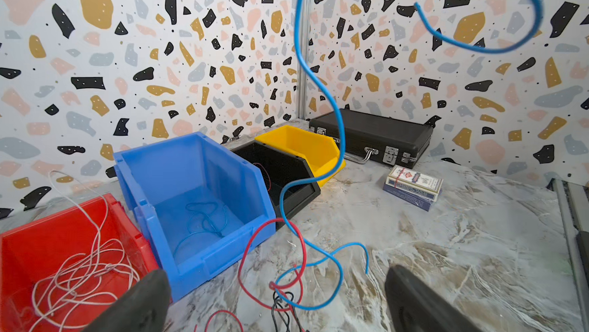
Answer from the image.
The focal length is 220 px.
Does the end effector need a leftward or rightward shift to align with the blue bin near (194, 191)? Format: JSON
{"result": "left"}
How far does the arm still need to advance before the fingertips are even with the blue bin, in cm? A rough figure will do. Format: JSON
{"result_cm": 31}
